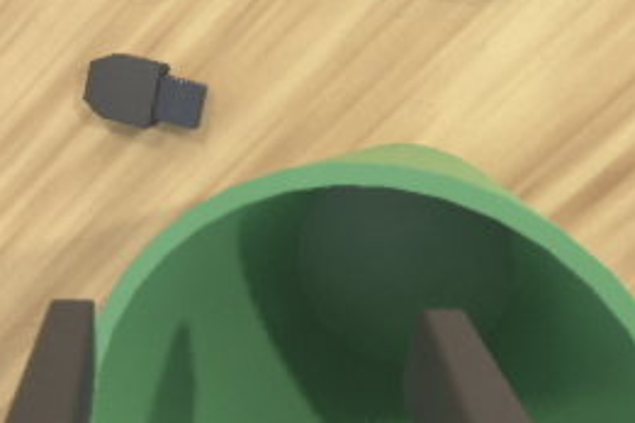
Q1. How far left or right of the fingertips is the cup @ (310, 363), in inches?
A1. From here, 0.9 inches right.

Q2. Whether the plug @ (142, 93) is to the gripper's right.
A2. No

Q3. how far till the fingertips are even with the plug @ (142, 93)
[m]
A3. 0.129 meters from the fingertips.

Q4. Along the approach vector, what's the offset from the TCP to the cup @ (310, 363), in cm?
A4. The cup @ (310, 363): 8.1 centimeters.

